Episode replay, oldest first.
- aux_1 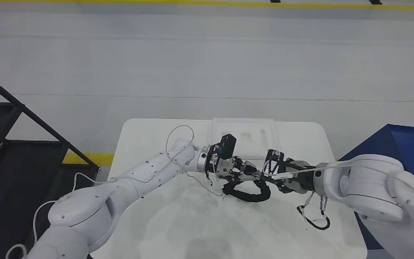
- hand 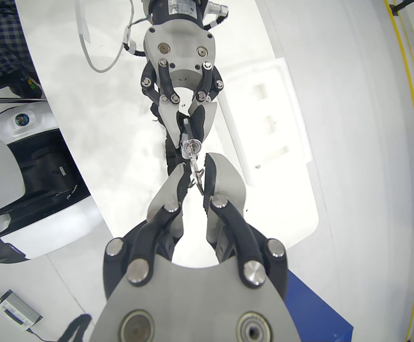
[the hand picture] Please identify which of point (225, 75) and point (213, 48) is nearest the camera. point (213, 48)
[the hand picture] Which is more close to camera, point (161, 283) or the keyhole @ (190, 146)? point (161, 283)
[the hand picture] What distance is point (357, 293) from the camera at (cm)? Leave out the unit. 148.3
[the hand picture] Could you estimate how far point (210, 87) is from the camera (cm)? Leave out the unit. 16.8
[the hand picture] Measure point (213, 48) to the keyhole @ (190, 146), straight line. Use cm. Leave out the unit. 11.2
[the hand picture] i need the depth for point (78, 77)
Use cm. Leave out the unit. 34.0
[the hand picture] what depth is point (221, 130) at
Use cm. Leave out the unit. 42.6
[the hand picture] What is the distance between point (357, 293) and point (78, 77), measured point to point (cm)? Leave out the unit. 287.5
